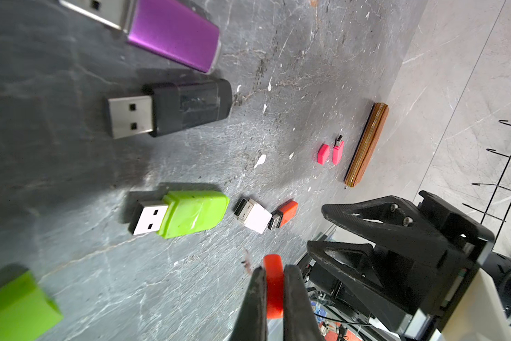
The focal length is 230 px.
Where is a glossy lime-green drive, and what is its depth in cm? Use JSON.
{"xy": [198, 208], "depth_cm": 11.2}
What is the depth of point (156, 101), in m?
0.076
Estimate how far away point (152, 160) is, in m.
0.091
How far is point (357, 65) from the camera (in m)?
0.285
